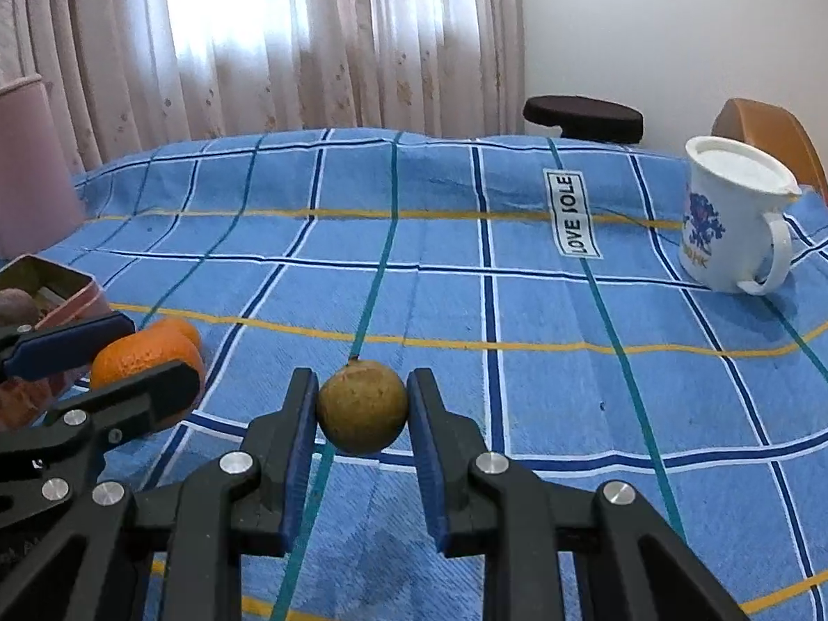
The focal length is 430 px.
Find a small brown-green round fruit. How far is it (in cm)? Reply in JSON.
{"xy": [362, 415], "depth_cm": 10.6}
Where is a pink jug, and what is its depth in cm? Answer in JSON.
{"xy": [6, 164], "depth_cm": 37.1}
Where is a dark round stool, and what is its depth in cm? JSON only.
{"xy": [584, 119], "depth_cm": 162.5}
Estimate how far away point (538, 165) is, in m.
0.348
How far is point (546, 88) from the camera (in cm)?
214.5
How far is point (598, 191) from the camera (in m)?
0.325
